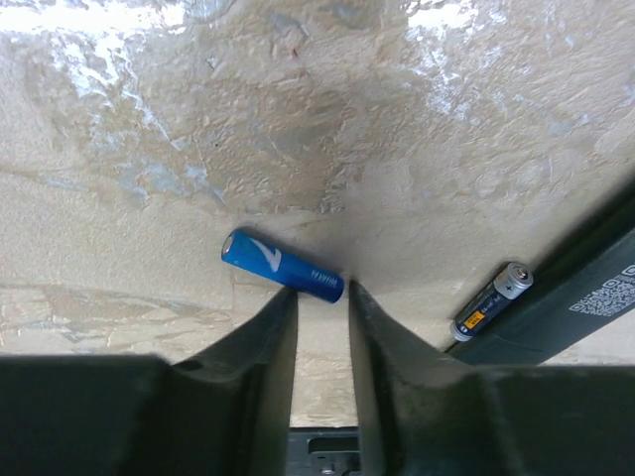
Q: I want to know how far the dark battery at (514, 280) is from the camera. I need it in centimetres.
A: Approximately 13.4 cm
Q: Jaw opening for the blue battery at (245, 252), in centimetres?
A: Approximately 1.0 cm
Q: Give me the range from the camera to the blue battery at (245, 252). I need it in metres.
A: Approximately 0.121 m
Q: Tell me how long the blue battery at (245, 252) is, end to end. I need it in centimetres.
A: Approximately 4.5 cm
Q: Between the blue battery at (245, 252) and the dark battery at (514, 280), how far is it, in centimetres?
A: Approximately 9.1 cm
